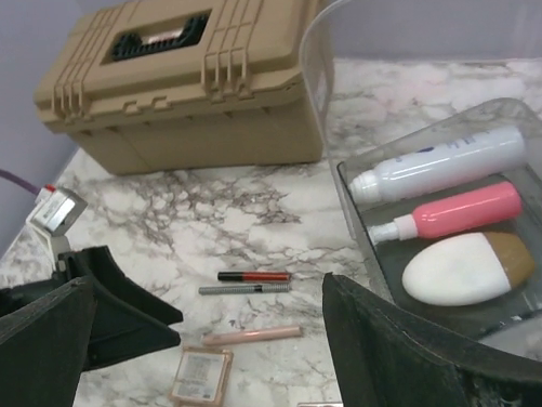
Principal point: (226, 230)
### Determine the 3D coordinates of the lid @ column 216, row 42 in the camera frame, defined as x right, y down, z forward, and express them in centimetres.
(-1.2, -23.5, 52.9)

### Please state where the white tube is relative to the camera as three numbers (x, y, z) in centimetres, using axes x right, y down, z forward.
(22.3, -6.5, 38.9)

